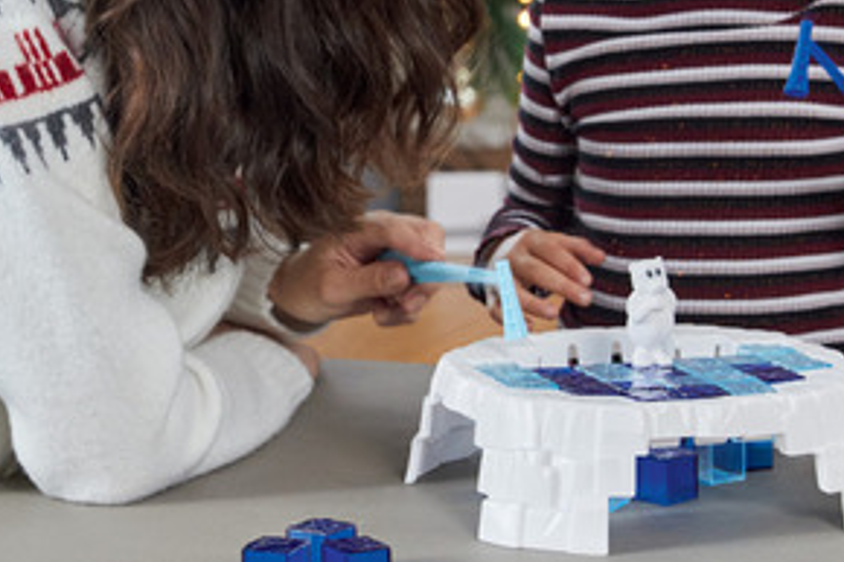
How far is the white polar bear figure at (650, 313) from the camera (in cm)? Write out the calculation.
Endpoints: (651, 258), (650, 369)
Physical size ≈ 4.6 cm
Size in pixels = sqrt((651 - 650)^2 + (369 - 258)^2) = 111 px
Focal length ≈ 2440 px
Depth = focal length * physical size / size in pixels = 2440 * 4.6 / 111 = 101.1 cm
